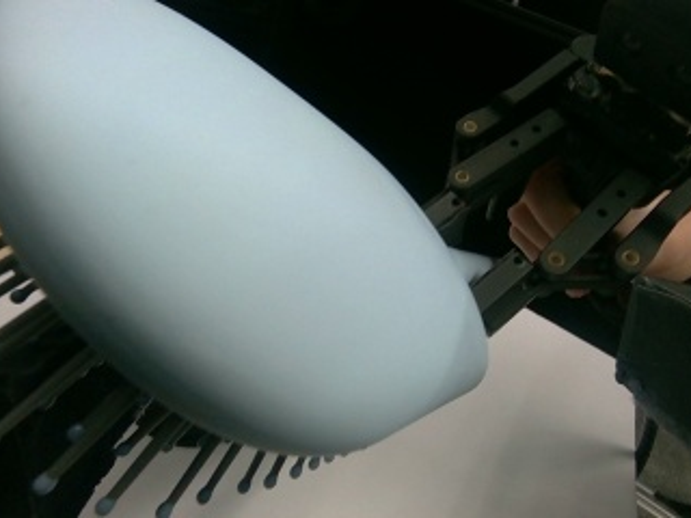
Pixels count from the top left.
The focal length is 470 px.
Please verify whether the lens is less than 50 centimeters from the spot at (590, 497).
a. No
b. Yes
b

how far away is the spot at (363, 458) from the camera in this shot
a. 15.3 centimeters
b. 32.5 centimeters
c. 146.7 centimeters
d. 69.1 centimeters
b

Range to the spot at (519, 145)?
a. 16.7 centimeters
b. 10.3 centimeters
a

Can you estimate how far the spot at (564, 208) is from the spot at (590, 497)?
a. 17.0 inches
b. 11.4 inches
b

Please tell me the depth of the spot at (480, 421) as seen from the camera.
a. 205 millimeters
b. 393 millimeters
b

